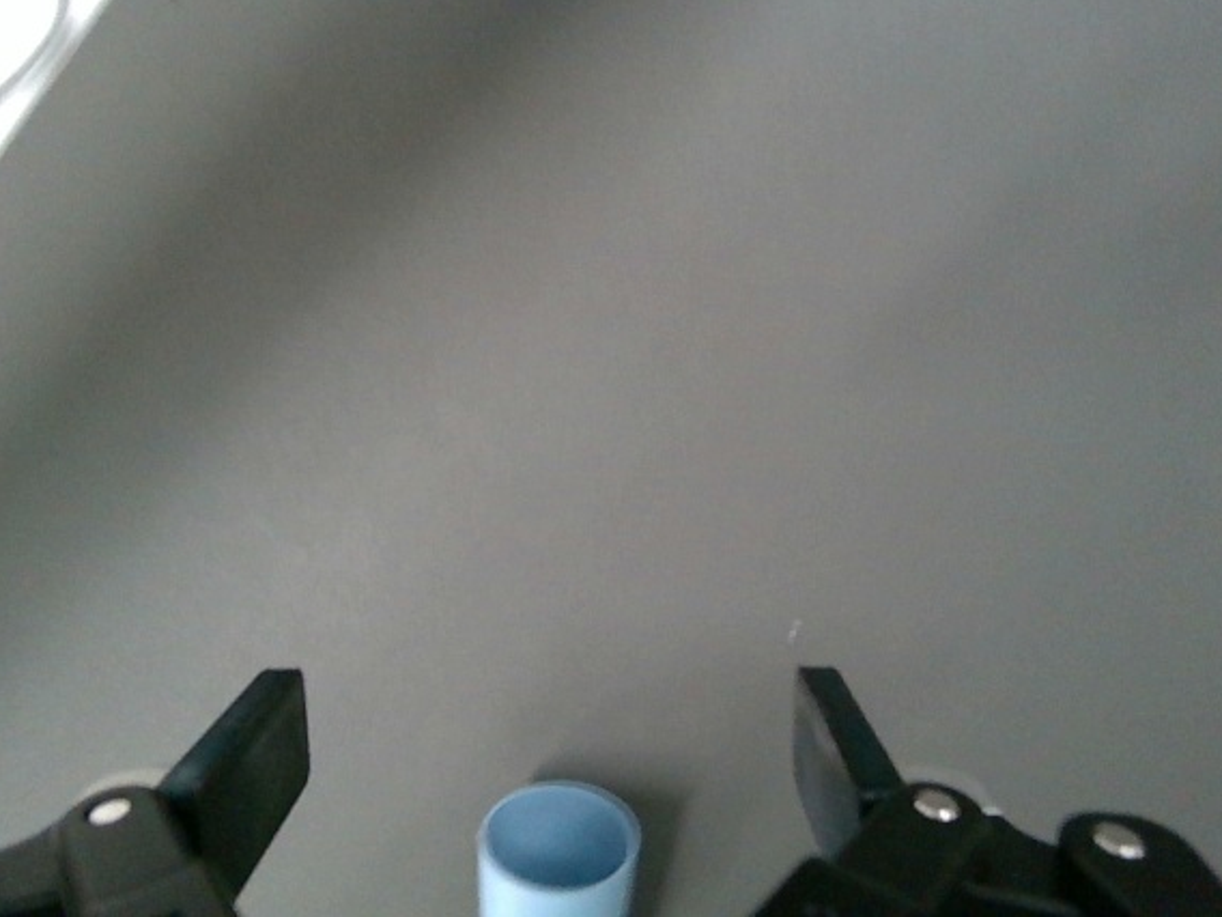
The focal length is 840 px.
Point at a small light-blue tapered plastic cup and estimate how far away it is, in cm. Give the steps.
Location: (562, 840)
Opposite edges: (478, 849), (637, 849)
Size in the image = 637 - 478 = 159 px
True size: about 7.6 cm
Depth = focal length * true size / size in the image = 840 * 7.6 / 159 = 40.2 cm
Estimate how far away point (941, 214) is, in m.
0.400
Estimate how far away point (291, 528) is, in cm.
45.7
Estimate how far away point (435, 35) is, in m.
0.421
